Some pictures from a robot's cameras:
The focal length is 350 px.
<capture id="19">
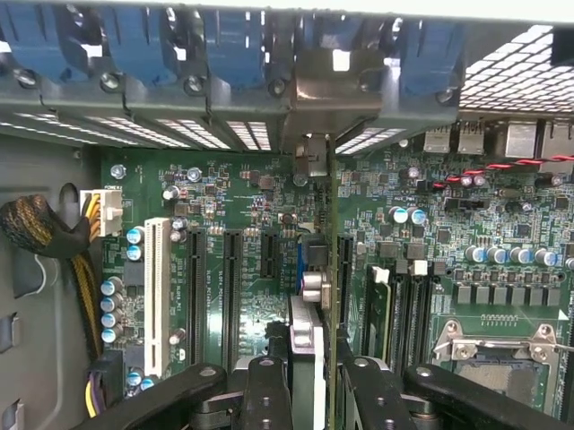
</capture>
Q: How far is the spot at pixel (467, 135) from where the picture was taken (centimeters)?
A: 18.0 centimetres
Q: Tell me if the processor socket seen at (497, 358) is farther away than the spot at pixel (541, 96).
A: yep
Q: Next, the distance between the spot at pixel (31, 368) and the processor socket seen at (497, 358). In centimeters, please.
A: 24.4 centimetres
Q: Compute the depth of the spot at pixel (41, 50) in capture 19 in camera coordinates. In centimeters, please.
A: 7.2 centimetres
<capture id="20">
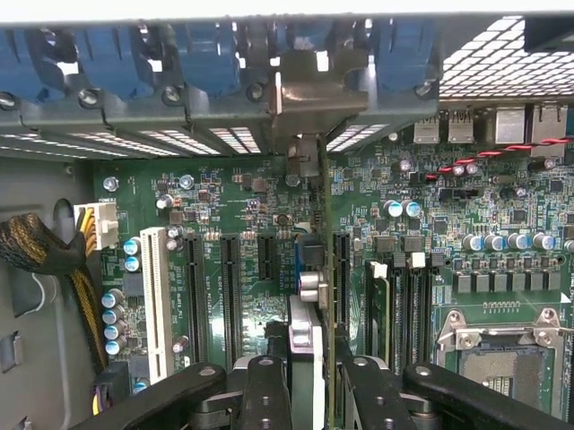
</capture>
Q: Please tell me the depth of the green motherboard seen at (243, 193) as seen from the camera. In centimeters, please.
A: 19.7 centimetres
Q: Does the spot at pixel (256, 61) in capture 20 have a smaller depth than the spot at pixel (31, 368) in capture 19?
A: yep
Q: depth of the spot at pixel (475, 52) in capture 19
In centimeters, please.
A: 9.2 centimetres
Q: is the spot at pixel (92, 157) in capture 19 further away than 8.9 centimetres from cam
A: yep
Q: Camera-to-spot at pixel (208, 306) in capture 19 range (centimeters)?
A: 20.1 centimetres
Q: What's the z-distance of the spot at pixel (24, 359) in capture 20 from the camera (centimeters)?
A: 15.0 centimetres
